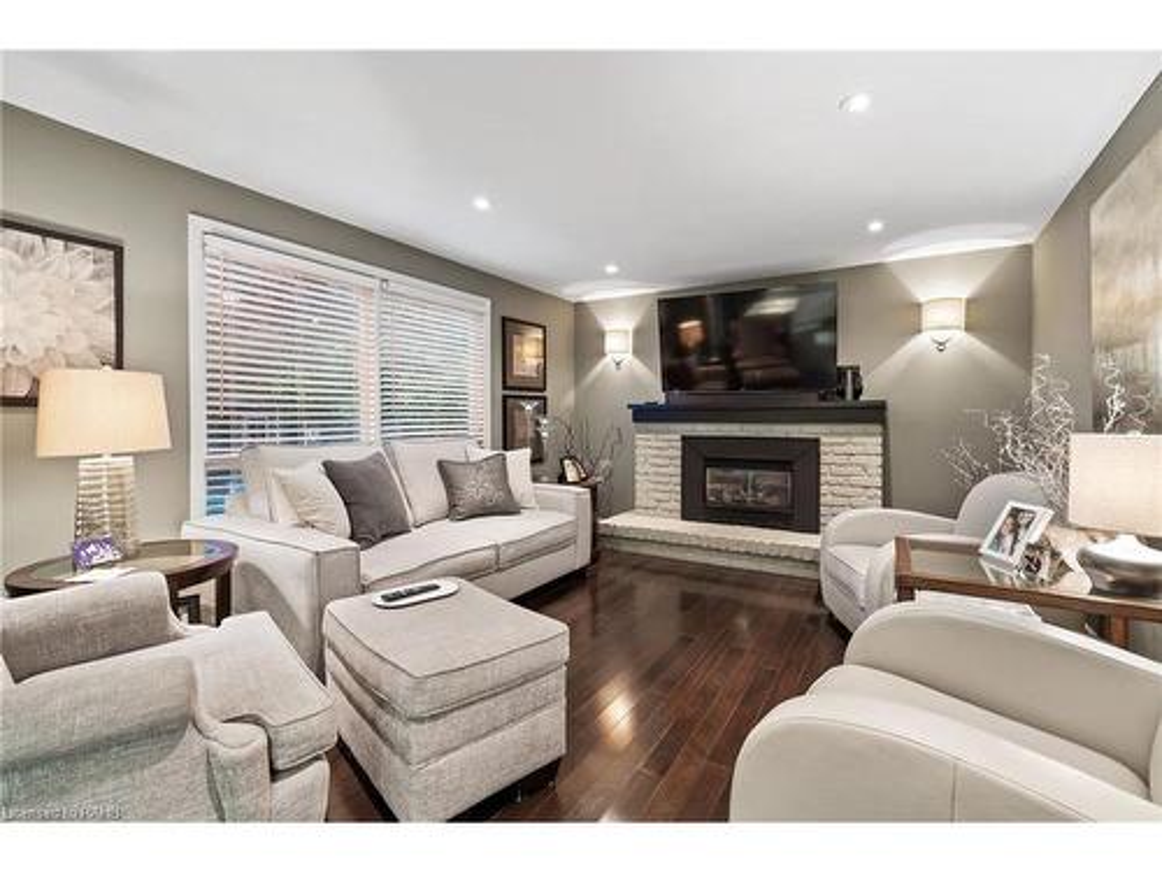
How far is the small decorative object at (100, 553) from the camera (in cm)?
172.2
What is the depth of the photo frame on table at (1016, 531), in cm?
173.3
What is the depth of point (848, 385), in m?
3.729
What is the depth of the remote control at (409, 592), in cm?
177.1
